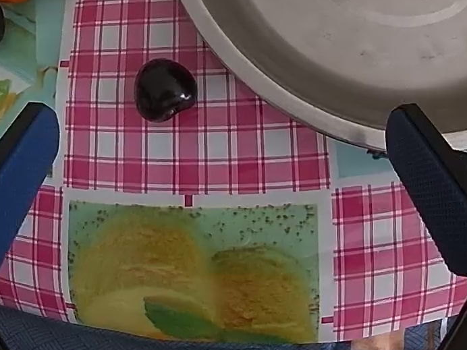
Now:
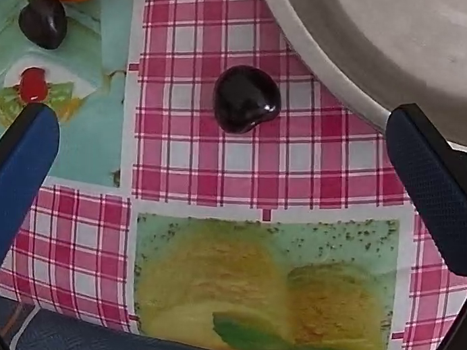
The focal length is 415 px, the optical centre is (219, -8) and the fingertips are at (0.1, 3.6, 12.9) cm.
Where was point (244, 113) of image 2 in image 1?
[161, 102]
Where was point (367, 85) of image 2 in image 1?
[280, 78]
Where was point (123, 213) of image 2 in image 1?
[56, 201]
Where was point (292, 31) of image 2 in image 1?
[203, 24]
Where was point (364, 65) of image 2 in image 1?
[276, 59]
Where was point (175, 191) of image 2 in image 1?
[103, 180]
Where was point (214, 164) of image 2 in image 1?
[139, 153]
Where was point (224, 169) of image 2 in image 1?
[147, 157]
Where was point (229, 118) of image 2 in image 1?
[148, 107]
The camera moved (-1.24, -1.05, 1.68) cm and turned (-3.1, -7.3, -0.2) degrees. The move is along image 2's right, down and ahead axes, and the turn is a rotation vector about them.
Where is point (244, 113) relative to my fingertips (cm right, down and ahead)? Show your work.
Same point in image 1: (161, 102)
Lens distortion: small
Without the rotation = (161, 102) rotated by (3.1, 7.3, 0.2) degrees = (214, 77)
Parallax in y = 77 - 113 = -36 px
Pixels from centre = 77 - (-8) = 85 px
Depth = (focal length × move down - pixels from centre × move ahead) / parallax = (415 × (-1.05) - 85 × 1.68) / (-36) = (-435.75 - 142.8) / (-36) = -578.55 / (-36) = 16.1 cm
Right of the camera = (x - centre x) × depth / focal length = (244 - 219) × 16.1 / 415 = 1.0 cm
Down from the camera = (y - centre y) × depth / focal length = (113 - (-8)) × 16.1 / 415 = 4.7 cm
From the fingertips = (right, down, depth) - fingertips = (1.0, 4.7, 16.1) - (0.1, 3.6, 12.9) = (0.9, 1.1, 3.2) cm
Between the fingers? no
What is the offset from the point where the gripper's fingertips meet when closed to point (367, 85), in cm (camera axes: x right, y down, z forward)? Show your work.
Same point in image 1: (280, 78)
Lens distortion: too large to triangulate
Depth ≈ 14.3 cm
Right of the camera ≈ 5.5 cm
Down from the camera ≈ 3.4 cm
From the fingertips = (right, down, depth) - fingertips = (5.5, 3.4, 14.3) - (0.1, 3.6, 12.9) = (5.4, -0.2, 1.4) cm
Between the fingers? no
